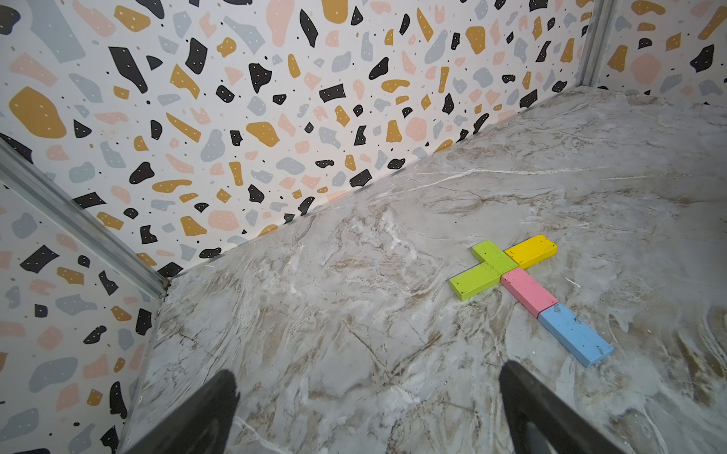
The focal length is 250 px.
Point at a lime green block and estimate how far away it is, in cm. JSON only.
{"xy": [481, 276], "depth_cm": 34.4}
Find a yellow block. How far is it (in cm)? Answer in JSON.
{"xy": [528, 252], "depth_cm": 35.2}
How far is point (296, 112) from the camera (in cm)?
49.1
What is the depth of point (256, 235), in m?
0.60
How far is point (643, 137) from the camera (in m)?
0.46
